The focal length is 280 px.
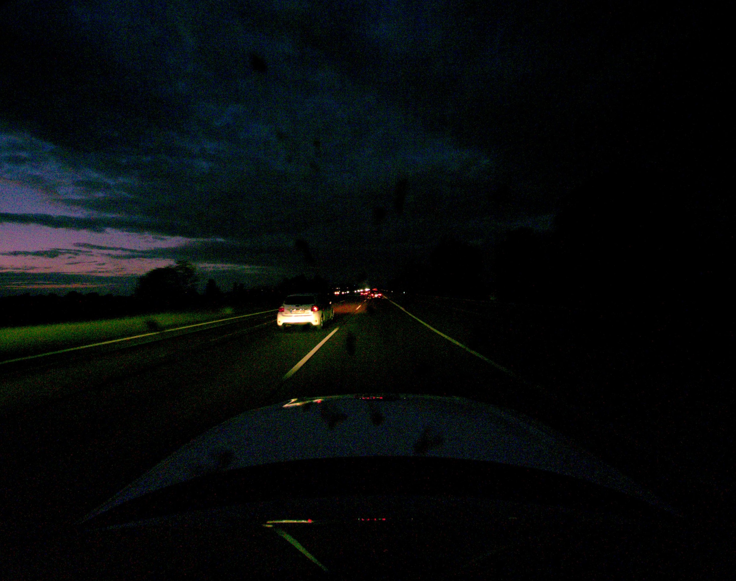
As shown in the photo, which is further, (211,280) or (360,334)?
(211,280)

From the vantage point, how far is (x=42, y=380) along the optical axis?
12.7 feet

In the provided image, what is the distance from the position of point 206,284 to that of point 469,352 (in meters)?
60.7

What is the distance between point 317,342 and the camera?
815cm

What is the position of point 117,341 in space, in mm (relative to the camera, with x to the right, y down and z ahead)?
(-8460, 1723, 9111)

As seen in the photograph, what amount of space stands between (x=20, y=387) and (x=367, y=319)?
1207 centimetres

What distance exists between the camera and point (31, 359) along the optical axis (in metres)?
6.67

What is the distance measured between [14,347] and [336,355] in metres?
8.61

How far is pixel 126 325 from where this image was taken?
422 inches

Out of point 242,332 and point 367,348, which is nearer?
point 367,348

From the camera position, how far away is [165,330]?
11.6 meters

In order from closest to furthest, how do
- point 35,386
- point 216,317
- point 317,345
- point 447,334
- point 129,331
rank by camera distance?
point 35,386, point 317,345, point 447,334, point 129,331, point 216,317

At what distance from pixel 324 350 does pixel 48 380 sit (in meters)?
4.66

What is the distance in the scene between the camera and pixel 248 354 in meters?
6.72

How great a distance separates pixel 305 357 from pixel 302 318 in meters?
3.18

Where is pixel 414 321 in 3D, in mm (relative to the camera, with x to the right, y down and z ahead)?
(1984, 1548, 13087)

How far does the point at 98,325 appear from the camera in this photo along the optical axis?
9.60 m

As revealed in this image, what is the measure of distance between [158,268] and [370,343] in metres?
49.0

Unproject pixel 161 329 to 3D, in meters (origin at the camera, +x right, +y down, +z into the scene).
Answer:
(-9.16, 1.75, 11.90)

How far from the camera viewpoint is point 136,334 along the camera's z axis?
10735mm

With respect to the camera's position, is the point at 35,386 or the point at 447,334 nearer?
the point at 35,386

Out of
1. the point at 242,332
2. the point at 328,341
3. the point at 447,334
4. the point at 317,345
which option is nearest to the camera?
the point at 317,345

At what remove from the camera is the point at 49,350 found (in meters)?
7.78
